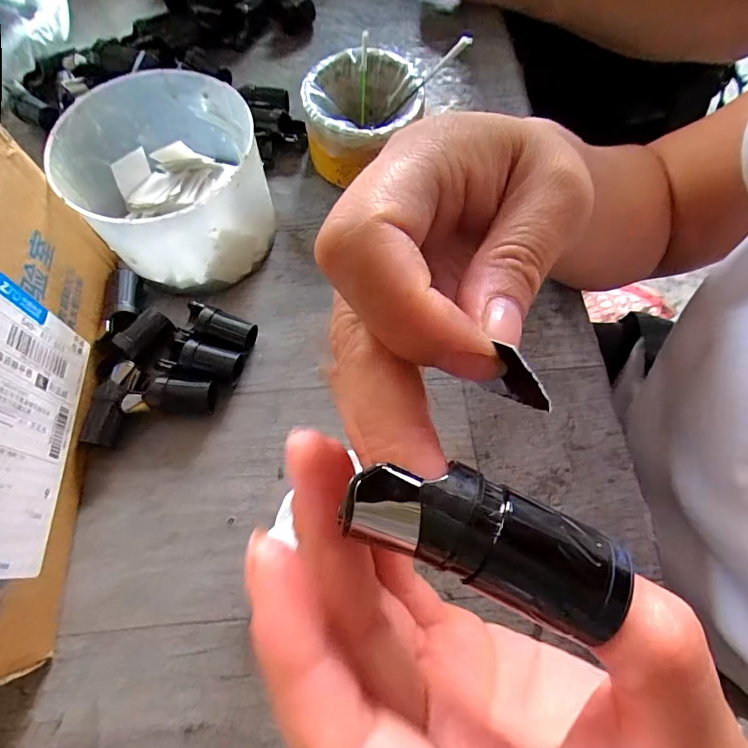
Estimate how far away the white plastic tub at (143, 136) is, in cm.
28.5
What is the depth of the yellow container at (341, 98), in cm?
32.8
